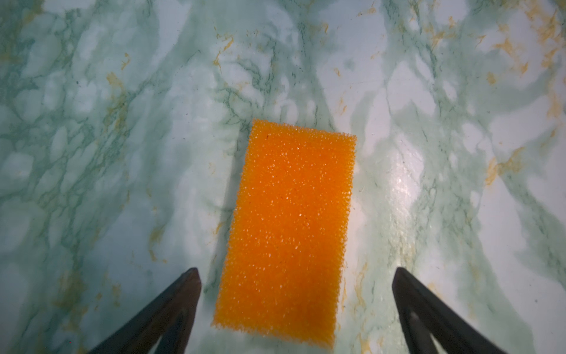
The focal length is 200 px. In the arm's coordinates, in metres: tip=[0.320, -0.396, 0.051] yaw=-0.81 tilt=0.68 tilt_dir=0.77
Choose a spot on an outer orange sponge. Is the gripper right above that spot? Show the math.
Outer orange sponge: pixel (280, 282)
Going straight down, the gripper lands at: (294, 265)
Offset right in the image ≈ -0.008 m
Offset up in the image ≈ -0.008 m
Image right, in the arm's axes = (cos(yaw), sin(yaw)) = (cos(-0.81), sin(-0.81)) = (0.689, -0.724)
Image up, in the arm's axes = (-sin(yaw), cos(yaw)) = (0.724, 0.689)
Move = offset right × image right + offset up × image up = -0.008 × (0.689, -0.724) + (-0.008) × (0.724, 0.689) = (-0.011, 0.000) m
Target = tip + move = (0.320, -0.396) + (-0.011, 0.000) = (0.309, -0.396) m
Distance to move = √((-0.011)² + 0.000²) = 0.011 m
Lined up (within 0.02 m)? 0.011 < 0.02, so yes
